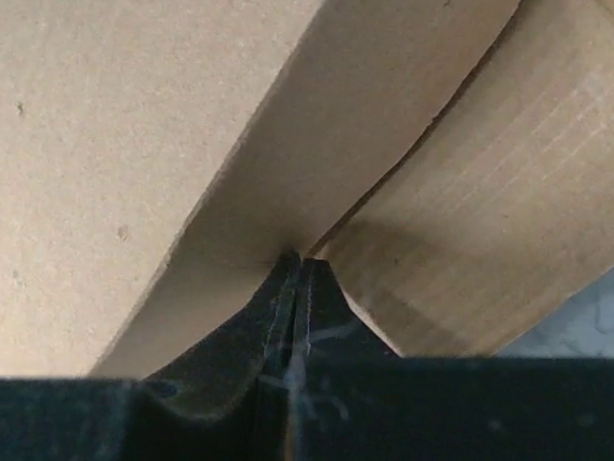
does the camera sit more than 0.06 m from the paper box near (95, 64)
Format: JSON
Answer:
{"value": true}
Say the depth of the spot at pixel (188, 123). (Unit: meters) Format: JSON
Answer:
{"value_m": 0.099}
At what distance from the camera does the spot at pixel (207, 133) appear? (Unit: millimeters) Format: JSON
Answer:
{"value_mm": 98}
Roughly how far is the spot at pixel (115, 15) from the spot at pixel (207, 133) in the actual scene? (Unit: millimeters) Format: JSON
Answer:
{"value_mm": 25}
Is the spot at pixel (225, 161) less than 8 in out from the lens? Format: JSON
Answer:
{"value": true}
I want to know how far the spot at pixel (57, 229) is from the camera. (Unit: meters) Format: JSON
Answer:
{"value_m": 0.131}
